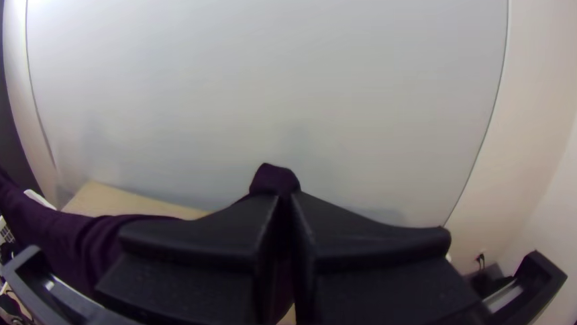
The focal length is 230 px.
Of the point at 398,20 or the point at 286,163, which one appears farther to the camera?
the point at 286,163

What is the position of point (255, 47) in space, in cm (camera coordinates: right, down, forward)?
(-7.3, -25.5, 46.4)

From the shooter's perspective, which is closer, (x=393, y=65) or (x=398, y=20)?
(x=398, y=20)

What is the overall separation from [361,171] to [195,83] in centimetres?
50.6

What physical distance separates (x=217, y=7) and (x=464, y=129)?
763 millimetres

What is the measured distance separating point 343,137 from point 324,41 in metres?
0.24

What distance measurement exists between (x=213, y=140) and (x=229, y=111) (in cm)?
10.0

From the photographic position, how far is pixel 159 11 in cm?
40.6

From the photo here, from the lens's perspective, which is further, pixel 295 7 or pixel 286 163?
pixel 286 163

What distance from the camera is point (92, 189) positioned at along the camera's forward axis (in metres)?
0.67

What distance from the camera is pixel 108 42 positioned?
0.43 m

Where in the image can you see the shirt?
(277,178)

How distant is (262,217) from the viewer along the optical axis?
0.07m

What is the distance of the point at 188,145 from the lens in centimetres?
60.7

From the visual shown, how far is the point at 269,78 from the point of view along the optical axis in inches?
19.82

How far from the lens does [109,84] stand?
0.50 m

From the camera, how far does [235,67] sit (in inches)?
19.31

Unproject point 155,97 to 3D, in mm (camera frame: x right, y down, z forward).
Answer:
(-362, -166, 532)
